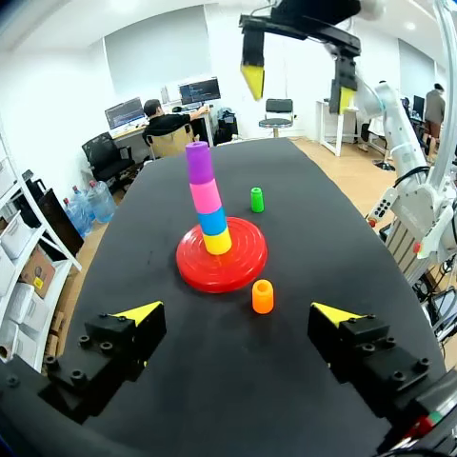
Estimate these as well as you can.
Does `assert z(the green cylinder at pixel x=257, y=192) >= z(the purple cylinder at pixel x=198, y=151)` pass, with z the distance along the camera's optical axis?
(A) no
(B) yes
(B)
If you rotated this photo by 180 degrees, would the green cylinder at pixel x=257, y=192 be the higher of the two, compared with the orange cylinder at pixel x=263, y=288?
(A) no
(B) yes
(A)
